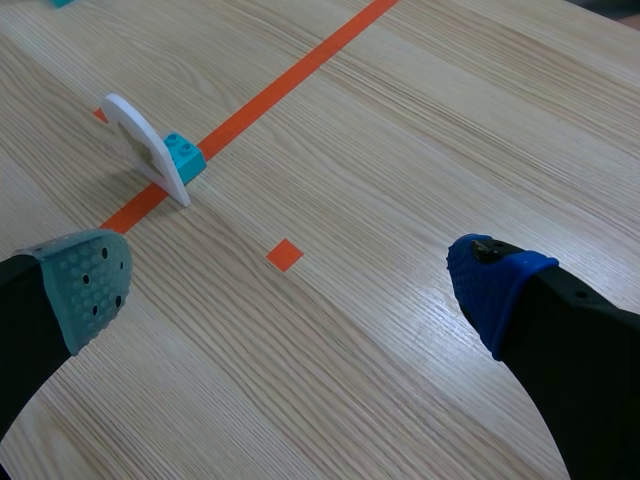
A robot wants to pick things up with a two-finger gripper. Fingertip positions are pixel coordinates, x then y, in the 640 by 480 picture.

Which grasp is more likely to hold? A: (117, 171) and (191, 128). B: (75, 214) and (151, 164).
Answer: A

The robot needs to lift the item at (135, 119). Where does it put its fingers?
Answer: [[118, 149], [154, 119]]

